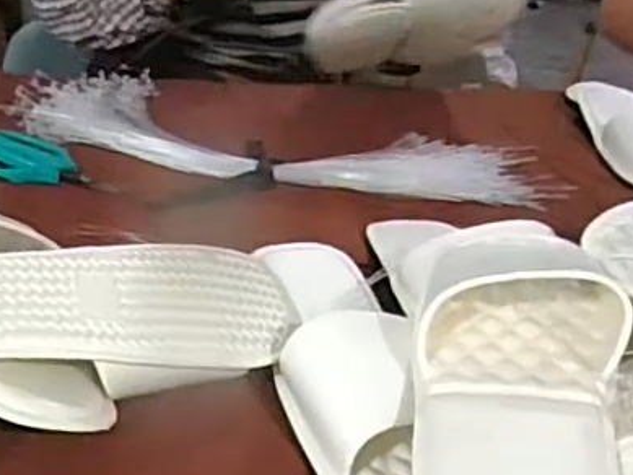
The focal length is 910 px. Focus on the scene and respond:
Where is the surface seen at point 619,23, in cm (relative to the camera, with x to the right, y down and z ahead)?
(41.9, -29.7, 128.7)

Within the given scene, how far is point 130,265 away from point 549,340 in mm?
228

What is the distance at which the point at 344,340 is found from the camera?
474mm

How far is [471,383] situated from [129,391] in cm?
17.3

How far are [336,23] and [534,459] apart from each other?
1.884ft

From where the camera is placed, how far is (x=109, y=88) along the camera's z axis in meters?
0.860

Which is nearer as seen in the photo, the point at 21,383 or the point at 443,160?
the point at 21,383

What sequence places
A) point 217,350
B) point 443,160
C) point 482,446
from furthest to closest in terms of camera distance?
point 443,160, point 217,350, point 482,446

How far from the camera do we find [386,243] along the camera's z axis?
0.664m

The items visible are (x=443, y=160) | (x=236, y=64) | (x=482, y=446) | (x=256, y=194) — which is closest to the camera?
(x=482, y=446)

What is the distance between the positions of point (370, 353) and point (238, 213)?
0.258 m

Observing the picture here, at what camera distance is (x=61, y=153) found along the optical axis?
2.421 feet

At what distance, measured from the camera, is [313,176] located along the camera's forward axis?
0.746m

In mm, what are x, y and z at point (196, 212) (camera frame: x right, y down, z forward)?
(-92, -19, 694)

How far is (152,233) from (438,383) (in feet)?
0.955

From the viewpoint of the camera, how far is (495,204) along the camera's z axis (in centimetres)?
77.0

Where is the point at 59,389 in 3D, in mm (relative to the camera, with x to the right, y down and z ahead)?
(-127, 75, 445)

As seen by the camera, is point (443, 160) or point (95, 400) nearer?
point (95, 400)

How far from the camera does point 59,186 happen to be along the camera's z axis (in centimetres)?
69.9

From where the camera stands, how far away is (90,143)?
2.502 feet

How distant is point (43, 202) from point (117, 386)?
0.258 meters

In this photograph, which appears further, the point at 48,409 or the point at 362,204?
the point at 362,204

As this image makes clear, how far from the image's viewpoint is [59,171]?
0.714 metres
